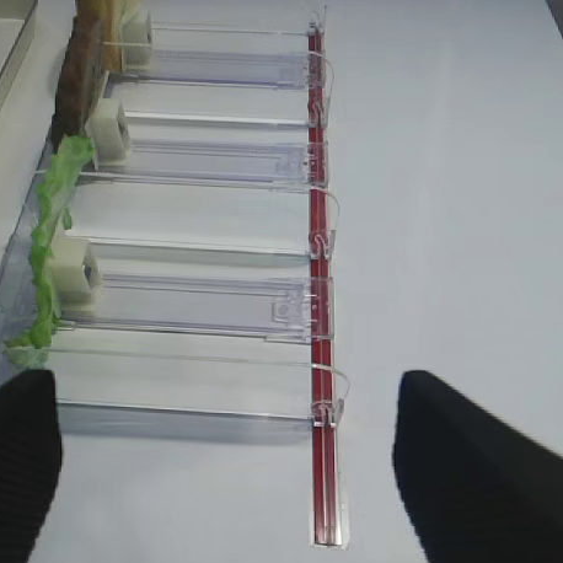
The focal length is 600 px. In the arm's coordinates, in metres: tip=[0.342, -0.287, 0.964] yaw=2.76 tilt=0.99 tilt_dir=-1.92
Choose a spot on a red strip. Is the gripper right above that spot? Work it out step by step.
Red strip: at (325, 441)
Where the gripper would land: (245, 556)
Offset right in the image ≈ 0.040 m
Offset up in the image ≈ 0.051 m
Image right, in the arm's axes = (cos(yaw), sin(yaw)) = (cos(2.76), sin(2.76)) = (-0.928, 0.372)
Image up, in the arm's axes = (-sin(yaw), cos(yaw)) = (-0.372, -0.928)
Move = offset right * image right + offset up * image up = 0.040 * (-0.928, 0.372) + 0.051 * (-0.372, -0.928) = (-0.056, -0.032) m
Goal = tip + move = (0.342, -0.287) + (-0.056, -0.032) = (0.286, -0.319) m
Length of the move = sqrt((-0.056)^2 + (-0.032)^2) = 0.064 m
Lined up (within 0.02 m)? 0.064 >= 0.02, so no
